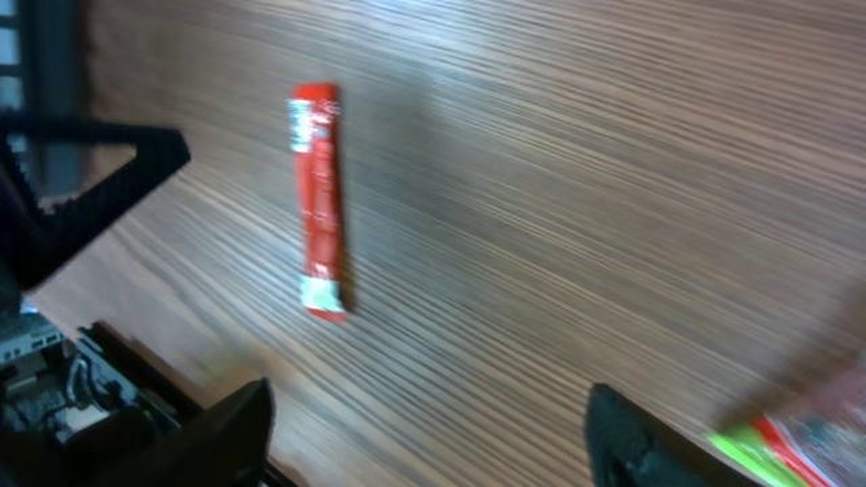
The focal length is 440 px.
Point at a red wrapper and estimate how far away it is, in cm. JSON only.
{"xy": [314, 108], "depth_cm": 27.9}
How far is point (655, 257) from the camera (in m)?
0.207
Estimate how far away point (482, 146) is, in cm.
23.5
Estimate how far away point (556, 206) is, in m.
0.224
